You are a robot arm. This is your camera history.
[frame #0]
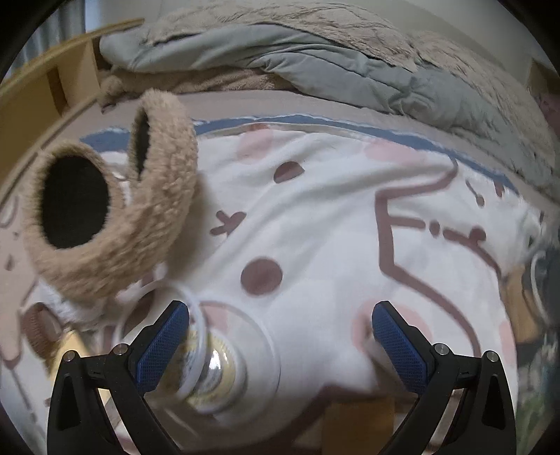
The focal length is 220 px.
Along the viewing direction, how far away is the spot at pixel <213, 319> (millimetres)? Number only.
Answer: 115
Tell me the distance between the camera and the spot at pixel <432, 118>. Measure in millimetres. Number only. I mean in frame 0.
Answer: 333
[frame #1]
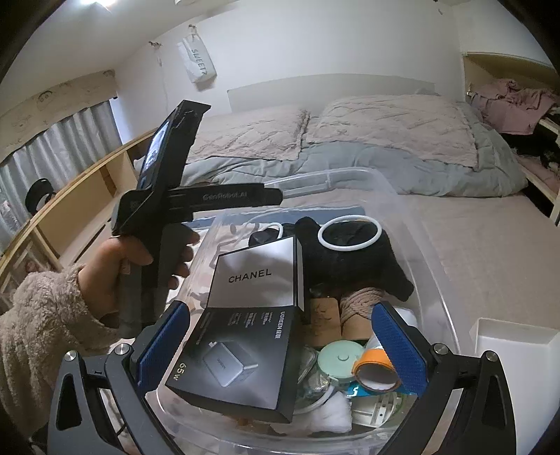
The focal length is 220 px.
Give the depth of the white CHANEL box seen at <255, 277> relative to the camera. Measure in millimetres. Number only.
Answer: 232
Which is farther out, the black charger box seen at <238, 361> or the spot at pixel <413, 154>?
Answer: spot at pixel <413, 154>
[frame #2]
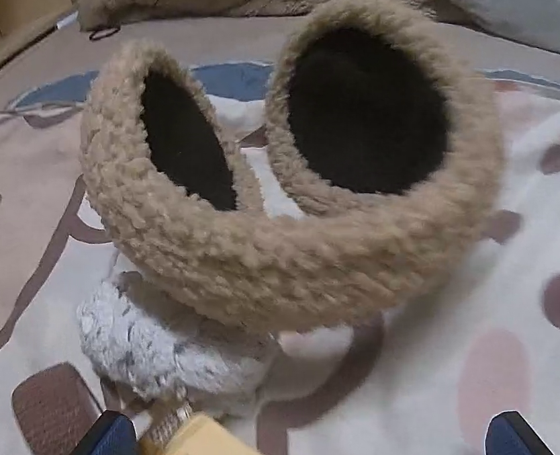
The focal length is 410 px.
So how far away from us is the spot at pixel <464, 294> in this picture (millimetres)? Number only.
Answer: 147
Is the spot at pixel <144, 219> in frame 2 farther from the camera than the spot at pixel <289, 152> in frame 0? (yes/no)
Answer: no
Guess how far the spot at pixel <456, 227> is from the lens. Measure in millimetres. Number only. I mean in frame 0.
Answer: 152
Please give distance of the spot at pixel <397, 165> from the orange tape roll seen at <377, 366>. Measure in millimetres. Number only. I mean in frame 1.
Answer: 694
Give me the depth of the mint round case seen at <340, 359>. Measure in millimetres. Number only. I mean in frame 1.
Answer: 177
